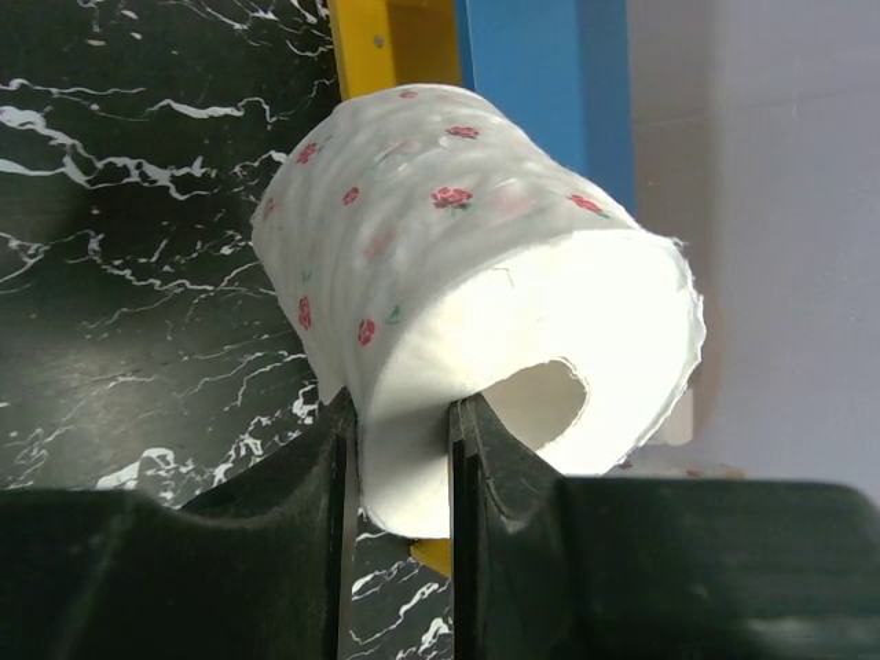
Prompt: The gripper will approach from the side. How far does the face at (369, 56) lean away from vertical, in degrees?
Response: 88 deg

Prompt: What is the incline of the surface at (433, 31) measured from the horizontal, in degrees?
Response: 66 deg

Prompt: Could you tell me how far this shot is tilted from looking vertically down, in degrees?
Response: 44 deg

